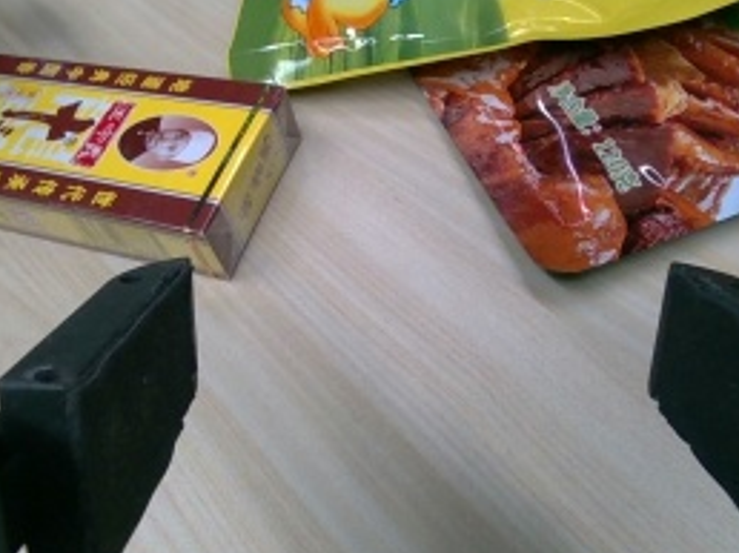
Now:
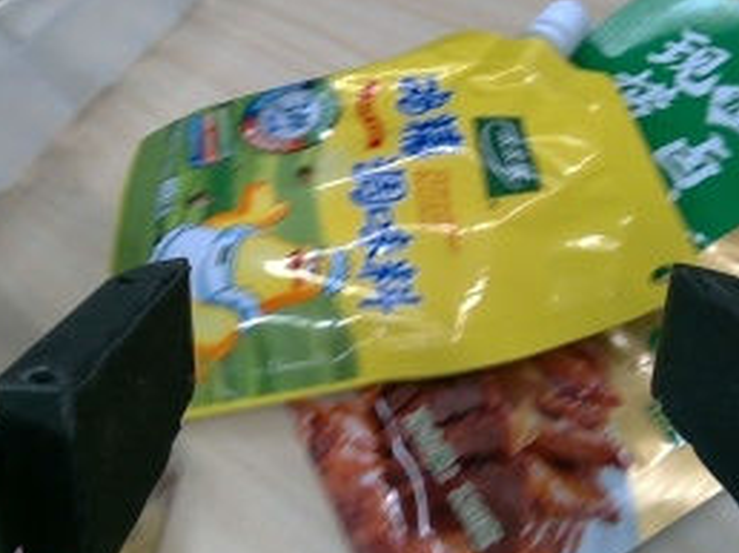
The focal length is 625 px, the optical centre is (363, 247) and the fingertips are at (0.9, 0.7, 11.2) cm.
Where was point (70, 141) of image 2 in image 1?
out of view
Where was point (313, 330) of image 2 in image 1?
[463, 4]
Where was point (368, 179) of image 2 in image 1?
out of view
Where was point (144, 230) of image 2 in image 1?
out of view
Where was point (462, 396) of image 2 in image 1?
[608, 74]
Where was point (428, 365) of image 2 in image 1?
[581, 30]
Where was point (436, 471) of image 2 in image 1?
[581, 126]
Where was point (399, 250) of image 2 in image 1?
out of view
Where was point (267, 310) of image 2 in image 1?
out of view
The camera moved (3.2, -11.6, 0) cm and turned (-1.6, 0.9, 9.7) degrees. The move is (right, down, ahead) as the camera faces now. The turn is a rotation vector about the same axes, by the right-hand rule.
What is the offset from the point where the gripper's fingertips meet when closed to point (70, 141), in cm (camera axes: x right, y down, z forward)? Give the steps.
Same point in image 1: out of view, so can't triangulate
Depth ≈ 31.1 cm
Right of the camera = (x - centre x) × depth / focal length = (70 - 363) × 31.1 / 625 = -14.6 cm
Down from the camera = (y - centre y) × depth / focal length = (141 - 247) × 31.1 / 625 = -5.3 cm
From the fingertips = (right, down, depth) - fingertips = (-14.6, -5.3, 31.1) - (0.9, 0.7, 11.2) = (-15.5, -6.0, 19.9) cm
Would closing now pinch that exact spot? no
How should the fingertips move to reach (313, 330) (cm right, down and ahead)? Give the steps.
Same point in image 1: (463, 4)
Lens distortion: small
With the camera's turn undone = (463, 4) rotated by (1.6, -0.9, -9.7) degrees = (410, -29)
Shift in y = -29 - 330 = -359 px
Pixels from centre = -29 - 247 = -276 px
Depth = (focal length × move down - pixels from centre × move ahead) / shift = (625 × (-11.6) - (-276) × 0) / (-359) = (-7250 - 0) / (-359) = -7250 / (-359) = 20.2 cm
Right of the camera = (x - centre x) × depth / focal length = (313 - 363) × 20.2 / 625 = -1.6 cm
Down from the camera = (y - centre y) × depth / focal length = (330 - 247) × 20.2 / 625 = 2.7 cm
From the fingertips = (right, down, depth) - fingertips = (-1.6, 2.7, 20.2) - (0.9, 0.7, 11.2) = (-2.5, 2.0, 9.0) cm
Would closing now pinch that exact spot? no
